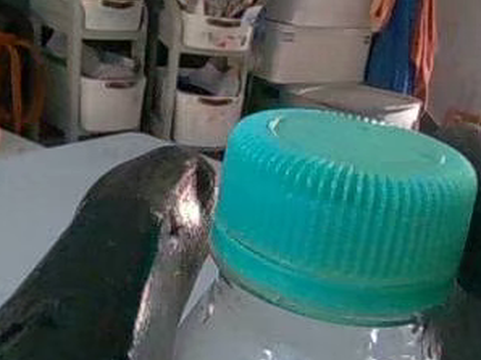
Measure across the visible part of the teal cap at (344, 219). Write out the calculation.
True size: about 2.8 cm
Edges: (219, 192), (463, 246)
Size in pixels = sqrt((463 - 219)^2 + (246 - 192)^2) = 250 px
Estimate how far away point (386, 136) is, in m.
0.082
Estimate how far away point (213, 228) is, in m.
0.079
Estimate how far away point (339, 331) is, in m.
0.075
